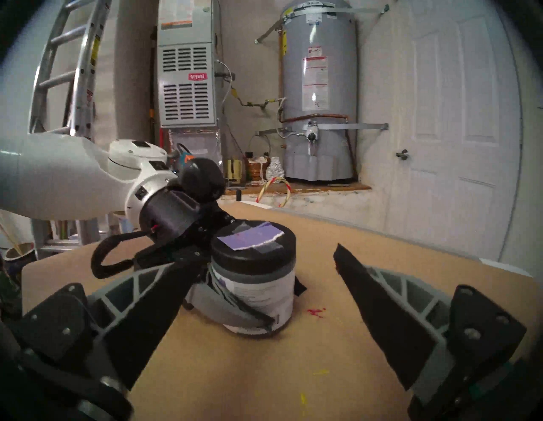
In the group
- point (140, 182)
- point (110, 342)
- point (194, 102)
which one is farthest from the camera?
point (194, 102)

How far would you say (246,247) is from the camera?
147 mm

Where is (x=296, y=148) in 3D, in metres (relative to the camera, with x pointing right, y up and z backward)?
(0.222, 0.452, -1.600)

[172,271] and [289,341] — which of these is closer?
[172,271]

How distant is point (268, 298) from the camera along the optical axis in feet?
0.483

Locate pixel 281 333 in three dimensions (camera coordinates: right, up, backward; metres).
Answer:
(0.011, -0.111, -0.169)

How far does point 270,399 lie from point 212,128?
58.04 inches

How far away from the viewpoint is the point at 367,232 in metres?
0.358

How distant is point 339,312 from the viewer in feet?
0.629

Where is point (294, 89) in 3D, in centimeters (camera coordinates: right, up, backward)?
(20.0, 88.6, -151.0)

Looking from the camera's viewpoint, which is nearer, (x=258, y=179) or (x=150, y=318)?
(x=150, y=318)

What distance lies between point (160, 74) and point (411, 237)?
1.883 meters

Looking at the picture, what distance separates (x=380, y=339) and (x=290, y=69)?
70.88 inches

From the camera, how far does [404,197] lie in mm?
1287

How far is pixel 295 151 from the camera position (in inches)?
63.68

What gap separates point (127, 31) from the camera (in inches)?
43.72

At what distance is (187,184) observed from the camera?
178mm

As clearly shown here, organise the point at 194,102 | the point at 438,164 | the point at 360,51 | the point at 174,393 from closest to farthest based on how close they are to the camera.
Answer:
1. the point at 174,393
2. the point at 438,164
3. the point at 194,102
4. the point at 360,51

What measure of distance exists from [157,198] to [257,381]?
7.02 inches

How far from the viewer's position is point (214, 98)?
1.234 meters

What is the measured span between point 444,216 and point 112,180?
4.464ft

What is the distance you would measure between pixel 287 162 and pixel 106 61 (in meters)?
1.454

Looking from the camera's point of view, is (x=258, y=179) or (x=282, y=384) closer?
(x=282, y=384)
